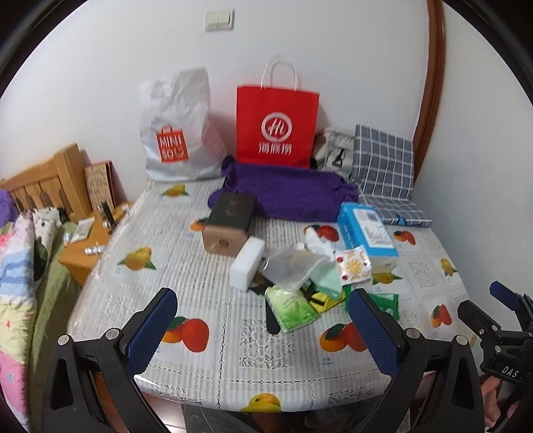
Answer with the object that is smaller in real life, the white plastic bag at column 177, row 133 or the dark box at column 230, row 218.
dark box
Toward which side of the image, left or right, must the fruit-print sachet move to be horizontally centred?
left
Picture-wise, is the white plastic bag at column 177, row 133 up or down from the white sponge block at column 247, row 264?
up
Ignoring horizontal offset, is the light green tissue pack down or up from the dark box at column 230, row 218 in the frame?
down
The white sponge block at column 247, row 264 stays where it is. Does the mint cloth at column 328, row 282 need to be moved left or right to reach it?
left
Considering only width, is the white sponge block at column 247, row 264 too wide to pass between fingers opened to 2 centimetres? (yes/no)
Yes.
